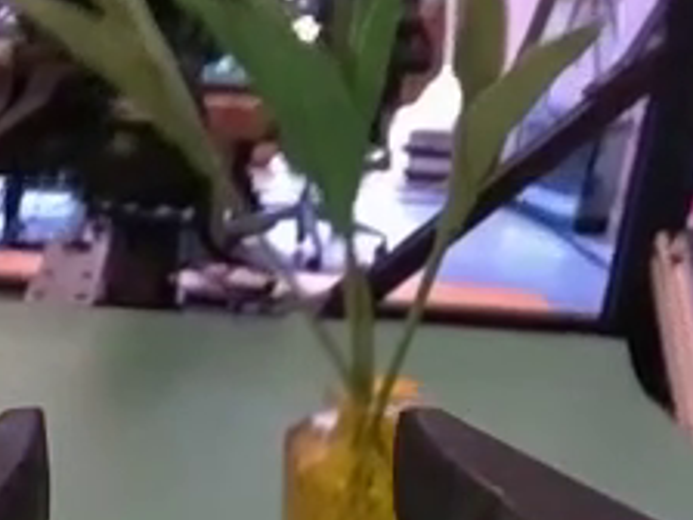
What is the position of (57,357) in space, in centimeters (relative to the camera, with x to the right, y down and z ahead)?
(-19.0, 6.4, 63.8)

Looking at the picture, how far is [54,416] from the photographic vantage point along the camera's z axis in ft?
1.839

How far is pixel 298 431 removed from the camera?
1.430ft

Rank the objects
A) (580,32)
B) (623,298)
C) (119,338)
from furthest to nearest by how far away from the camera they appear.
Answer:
1. (623,298)
2. (119,338)
3. (580,32)

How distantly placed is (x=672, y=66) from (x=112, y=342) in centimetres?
42.1

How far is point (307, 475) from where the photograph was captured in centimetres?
41.6

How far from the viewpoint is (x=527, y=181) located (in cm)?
74.3

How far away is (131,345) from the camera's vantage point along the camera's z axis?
67.4cm

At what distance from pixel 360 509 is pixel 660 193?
1.414 ft

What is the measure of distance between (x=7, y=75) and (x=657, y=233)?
1.532 feet

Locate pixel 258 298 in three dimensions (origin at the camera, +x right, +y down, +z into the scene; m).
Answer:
(-0.069, 0.030, 0.772)

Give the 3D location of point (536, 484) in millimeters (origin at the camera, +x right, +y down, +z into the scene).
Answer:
(15, 19, 89)

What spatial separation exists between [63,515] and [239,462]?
0.111 m

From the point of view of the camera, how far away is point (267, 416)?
0.606 metres

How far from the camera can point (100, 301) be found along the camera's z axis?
0.734 m

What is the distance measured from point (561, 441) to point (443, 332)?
0.154 metres

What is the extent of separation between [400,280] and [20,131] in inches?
13.00

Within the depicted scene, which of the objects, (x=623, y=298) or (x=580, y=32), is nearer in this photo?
(x=580, y=32)

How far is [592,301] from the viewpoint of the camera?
83.7 centimetres

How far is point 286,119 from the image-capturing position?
354mm

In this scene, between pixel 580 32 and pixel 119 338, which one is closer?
pixel 580 32

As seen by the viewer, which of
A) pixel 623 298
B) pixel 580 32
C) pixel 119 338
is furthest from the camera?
pixel 623 298
